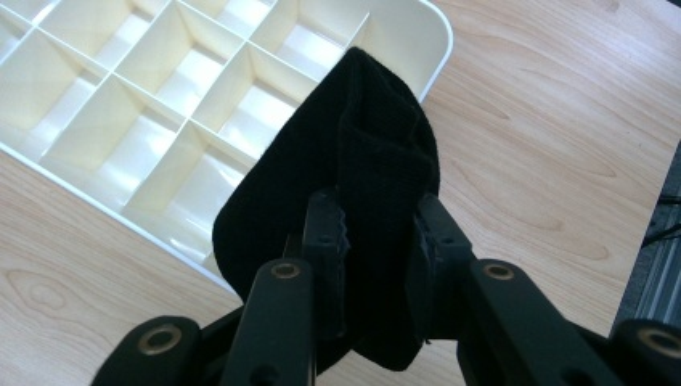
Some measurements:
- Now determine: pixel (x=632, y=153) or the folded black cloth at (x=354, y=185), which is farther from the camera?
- Pixel (x=632, y=153) lies farther out.
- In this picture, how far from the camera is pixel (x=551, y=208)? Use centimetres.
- 27.1 centimetres or so.
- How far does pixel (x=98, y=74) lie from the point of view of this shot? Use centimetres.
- Looks like 24.9 centimetres.
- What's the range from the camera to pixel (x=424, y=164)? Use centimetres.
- It's roughly 8.4 centimetres from the lens.
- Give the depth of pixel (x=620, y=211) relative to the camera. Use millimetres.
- Approximately 275 millimetres.
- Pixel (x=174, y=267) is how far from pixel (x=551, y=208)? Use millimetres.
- The distance is about 285 millimetres.
